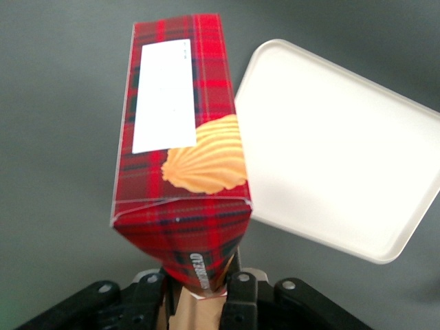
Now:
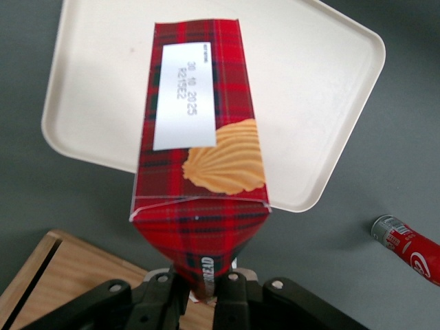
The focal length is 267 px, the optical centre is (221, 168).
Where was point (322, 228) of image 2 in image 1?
[400, 278]
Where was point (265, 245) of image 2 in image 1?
[347, 285]
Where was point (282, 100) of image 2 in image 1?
[376, 168]
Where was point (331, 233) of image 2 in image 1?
[409, 284]
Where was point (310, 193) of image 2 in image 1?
[392, 246]
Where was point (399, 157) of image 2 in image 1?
out of view
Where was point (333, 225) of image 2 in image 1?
[412, 277]
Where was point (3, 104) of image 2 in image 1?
hidden
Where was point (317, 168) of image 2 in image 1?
[401, 225]
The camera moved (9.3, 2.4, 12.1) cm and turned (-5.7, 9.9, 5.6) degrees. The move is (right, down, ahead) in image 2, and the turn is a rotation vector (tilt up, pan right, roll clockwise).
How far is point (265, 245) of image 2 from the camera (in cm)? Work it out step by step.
In image 1: (347, 285)
Lens distortion: small
Without the rotation = (347, 285) rotated by (5.7, -9.9, -5.6) degrees = (300, 239)
Disparity in x = 300 - 265 = 35 px
Pixels from centre = 300 - 221 = 79 px
Depth = (focal length · move right - pixels from centre · move ahead) / disparity = (267 · 9.3 - 79 · 12.1) / 35 = (2483.1 - 955.9) / 35 = 1527.2 / 35 = 43.6 cm
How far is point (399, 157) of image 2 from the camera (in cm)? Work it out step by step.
In image 1: out of view, so can't triangulate
Depth by eye ≈ 43.0 cm
